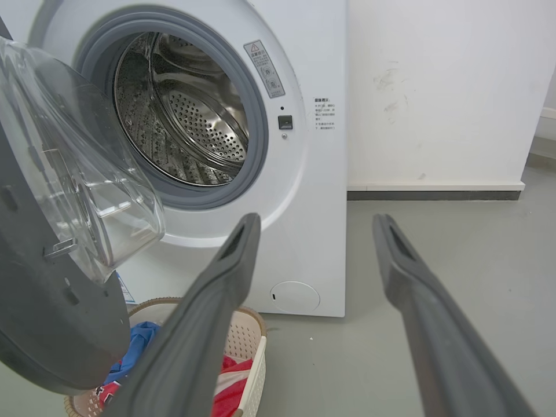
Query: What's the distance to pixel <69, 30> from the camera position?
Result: 45.7 cm.
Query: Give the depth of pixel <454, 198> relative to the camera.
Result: 106.6 cm.
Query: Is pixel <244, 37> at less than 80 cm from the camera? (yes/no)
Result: Yes.
